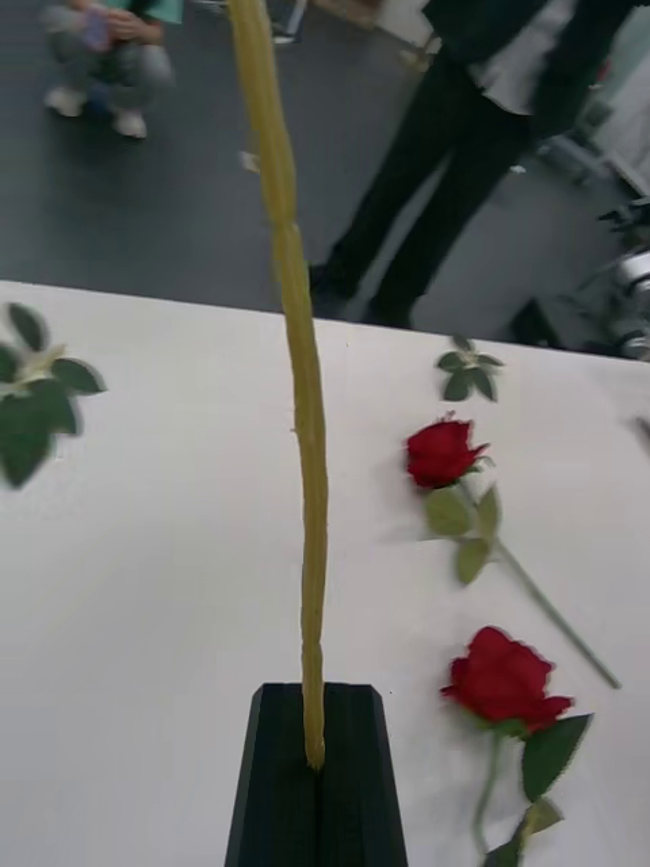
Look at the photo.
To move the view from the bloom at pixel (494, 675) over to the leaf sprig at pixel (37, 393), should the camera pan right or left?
left

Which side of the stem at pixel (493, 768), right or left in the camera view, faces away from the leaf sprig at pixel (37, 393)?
right

